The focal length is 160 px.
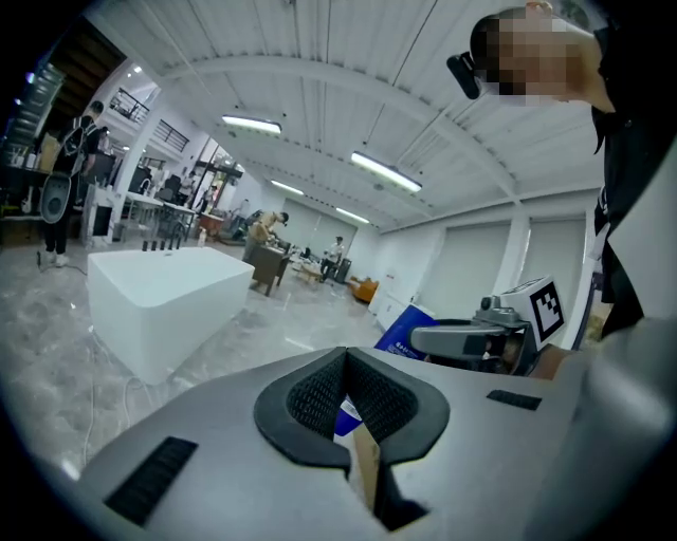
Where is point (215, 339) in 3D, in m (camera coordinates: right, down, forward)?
(-1.171, 0.655, 1.166)

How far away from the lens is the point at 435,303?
283.5 cm

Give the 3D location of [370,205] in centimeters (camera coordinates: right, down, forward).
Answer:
(88.1, -201.2, 485.0)

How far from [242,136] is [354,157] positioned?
2887 mm

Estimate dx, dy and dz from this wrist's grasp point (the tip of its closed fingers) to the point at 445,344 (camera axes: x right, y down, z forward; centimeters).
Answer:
(9.2, 2.1, 2.1)

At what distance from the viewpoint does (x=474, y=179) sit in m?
1.802

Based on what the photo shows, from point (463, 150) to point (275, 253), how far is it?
300.2 cm

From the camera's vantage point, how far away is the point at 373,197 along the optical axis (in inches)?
164.19

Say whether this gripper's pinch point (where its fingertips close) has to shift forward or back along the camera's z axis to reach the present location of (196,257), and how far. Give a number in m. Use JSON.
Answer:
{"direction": "forward", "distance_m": 1.137}

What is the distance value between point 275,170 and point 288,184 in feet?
2.307

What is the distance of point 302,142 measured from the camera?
9.001 ft

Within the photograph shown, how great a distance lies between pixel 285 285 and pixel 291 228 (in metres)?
2.457

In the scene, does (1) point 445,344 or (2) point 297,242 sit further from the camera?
(2) point 297,242

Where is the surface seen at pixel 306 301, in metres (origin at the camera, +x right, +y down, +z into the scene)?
(-0.723, 0.654, 3.063)

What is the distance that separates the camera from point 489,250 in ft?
6.876

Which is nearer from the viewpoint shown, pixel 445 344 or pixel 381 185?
pixel 445 344

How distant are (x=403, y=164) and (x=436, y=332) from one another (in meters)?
3.026

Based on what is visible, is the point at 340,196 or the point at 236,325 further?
the point at 340,196

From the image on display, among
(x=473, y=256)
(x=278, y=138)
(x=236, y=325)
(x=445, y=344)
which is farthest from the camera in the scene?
(x=278, y=138)

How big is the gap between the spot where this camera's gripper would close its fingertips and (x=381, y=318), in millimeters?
3628

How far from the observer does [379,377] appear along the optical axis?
0.075 metres

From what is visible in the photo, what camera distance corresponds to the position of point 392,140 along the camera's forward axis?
192.5 centimetres

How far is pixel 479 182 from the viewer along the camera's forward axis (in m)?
1.793

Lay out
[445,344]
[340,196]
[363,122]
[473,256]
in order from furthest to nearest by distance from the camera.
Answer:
1. [340,196]
2. [473,256]
3. [363,122]
4. [445,344]

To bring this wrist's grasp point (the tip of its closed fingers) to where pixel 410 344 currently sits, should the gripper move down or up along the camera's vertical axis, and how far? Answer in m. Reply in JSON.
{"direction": "down", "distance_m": 0.027}

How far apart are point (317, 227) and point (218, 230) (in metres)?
3.211

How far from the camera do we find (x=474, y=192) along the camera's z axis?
208.0 centimetres
